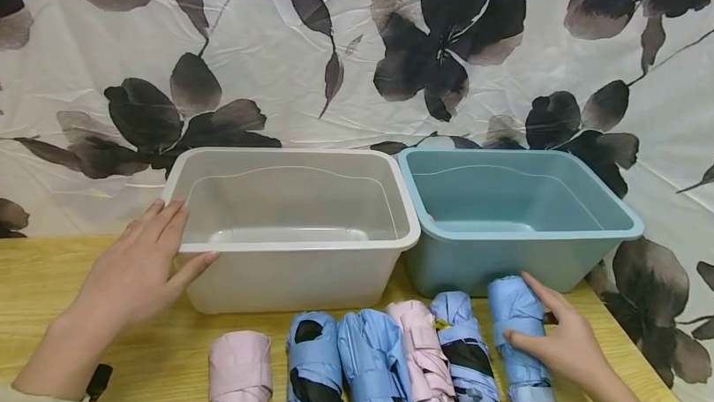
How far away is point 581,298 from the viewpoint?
2.283 feet

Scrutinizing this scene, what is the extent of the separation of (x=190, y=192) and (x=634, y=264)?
2.171ft

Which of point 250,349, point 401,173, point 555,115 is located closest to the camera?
point 250,349

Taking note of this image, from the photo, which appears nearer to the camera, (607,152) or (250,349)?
(250,349)

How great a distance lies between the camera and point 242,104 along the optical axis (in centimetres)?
59.7

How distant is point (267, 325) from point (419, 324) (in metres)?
0.208

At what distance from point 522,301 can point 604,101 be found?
0.356m

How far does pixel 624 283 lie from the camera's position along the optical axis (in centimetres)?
65.2

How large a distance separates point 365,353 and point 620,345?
0.395 meters

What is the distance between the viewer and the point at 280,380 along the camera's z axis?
21.22 inches

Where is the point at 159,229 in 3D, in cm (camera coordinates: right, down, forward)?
(-21.6, 3.5, 47.5)

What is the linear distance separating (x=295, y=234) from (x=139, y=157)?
0.274 metres

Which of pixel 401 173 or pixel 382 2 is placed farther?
pixel 401 173

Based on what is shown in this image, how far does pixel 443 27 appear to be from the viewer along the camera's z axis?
56.6cm

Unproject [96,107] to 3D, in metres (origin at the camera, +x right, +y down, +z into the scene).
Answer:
(-0.347, -0.138, 0.569)

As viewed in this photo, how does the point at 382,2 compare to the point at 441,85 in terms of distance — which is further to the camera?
the point at 441,85

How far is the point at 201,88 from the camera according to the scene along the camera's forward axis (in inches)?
22.56

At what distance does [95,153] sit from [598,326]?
31.16 inches

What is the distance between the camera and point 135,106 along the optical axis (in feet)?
1.881

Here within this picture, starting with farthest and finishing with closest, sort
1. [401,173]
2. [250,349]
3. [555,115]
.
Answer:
[555,115], [401,173], [250,349]

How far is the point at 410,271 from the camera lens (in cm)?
69.1

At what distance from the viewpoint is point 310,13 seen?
1.719ft

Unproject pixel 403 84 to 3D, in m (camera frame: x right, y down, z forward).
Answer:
(0.068, -0.191, 0.619)
